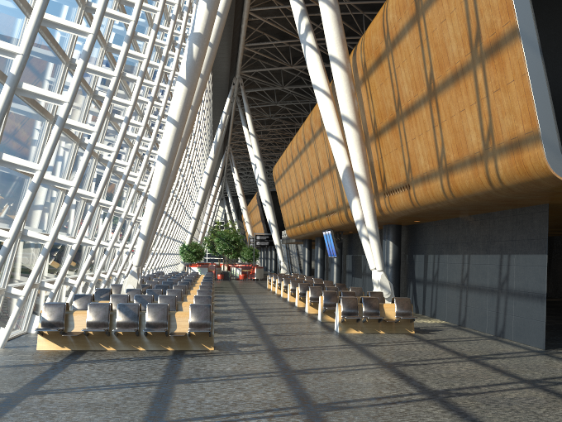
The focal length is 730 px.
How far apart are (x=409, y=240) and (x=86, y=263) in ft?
37.3

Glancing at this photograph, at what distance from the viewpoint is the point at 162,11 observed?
1724 cm

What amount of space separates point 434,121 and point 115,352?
809 centimetres

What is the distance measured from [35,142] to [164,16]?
40.7 ft

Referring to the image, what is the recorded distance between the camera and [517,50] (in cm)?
1120

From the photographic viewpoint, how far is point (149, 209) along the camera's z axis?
2136cm

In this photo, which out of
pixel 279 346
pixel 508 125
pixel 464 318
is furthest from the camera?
pixel 464 318

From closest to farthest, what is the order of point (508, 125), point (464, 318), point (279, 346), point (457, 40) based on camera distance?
1. point (508, 125)
2. point (457, 40)
3. point (279, 346)
4. point (464, 318)

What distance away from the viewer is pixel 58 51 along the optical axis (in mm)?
13408

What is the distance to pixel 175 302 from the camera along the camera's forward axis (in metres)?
17.0

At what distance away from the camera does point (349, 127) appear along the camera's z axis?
2141 centimetres

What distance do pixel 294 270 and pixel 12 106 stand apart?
5202 centimetres

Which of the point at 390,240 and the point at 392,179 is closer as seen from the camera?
the point at 392,179

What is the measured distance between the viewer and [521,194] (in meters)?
13.1

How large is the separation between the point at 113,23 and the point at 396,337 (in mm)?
9636

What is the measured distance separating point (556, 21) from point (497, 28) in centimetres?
661

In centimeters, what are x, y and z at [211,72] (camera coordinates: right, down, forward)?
(-453, -914, 4994)

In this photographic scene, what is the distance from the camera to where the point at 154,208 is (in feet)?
70.0

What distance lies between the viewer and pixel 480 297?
18.3m

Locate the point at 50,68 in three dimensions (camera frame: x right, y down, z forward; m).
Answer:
(-4.06, -2.50, 13.49)

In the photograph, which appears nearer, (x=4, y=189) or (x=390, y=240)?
(x=4, y=189)

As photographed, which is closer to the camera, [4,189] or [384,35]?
[4,189]

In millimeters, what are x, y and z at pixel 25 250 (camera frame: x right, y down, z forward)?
(-5106, 806, 14960)
